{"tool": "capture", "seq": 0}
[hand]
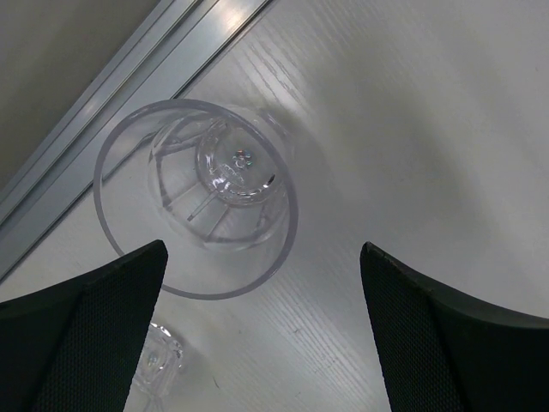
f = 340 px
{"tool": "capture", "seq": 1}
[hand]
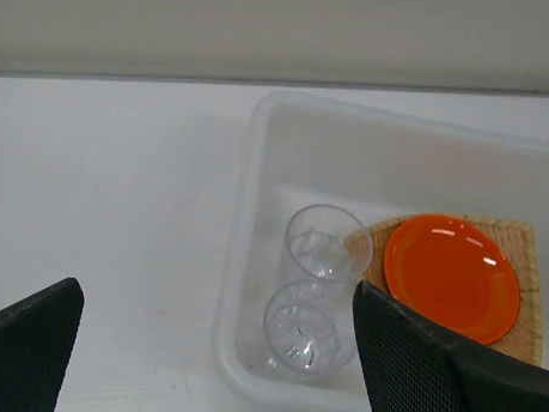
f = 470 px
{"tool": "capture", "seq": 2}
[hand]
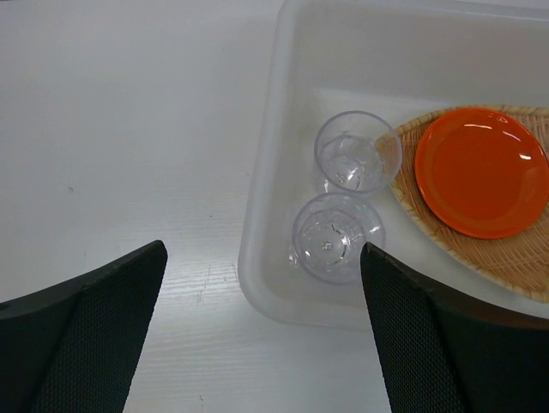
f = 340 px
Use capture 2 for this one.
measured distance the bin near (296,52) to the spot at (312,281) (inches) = 9.5
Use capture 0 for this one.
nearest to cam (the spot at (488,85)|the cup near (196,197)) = spot at (488,85)
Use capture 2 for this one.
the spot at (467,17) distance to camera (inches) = 12.6
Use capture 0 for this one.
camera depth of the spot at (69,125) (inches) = 8.8
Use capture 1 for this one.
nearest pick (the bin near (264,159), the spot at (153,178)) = bin near (264,159)
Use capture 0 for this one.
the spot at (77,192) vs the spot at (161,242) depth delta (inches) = 3.7
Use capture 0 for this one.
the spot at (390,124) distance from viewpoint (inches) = 7.8
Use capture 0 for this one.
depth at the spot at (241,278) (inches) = 9.5
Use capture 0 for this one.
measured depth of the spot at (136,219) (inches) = 9.4
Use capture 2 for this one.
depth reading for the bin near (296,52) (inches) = 13.0
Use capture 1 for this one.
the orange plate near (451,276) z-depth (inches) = 20.5
